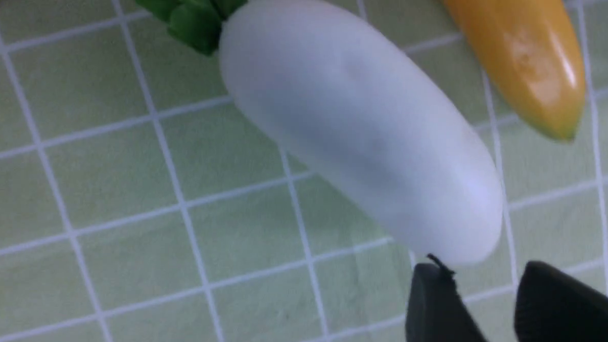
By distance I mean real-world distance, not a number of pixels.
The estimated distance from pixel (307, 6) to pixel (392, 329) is 15 cm.
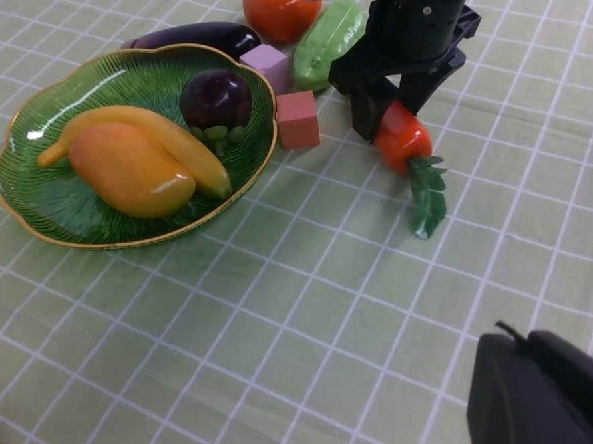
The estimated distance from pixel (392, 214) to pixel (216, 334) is 17 cm.
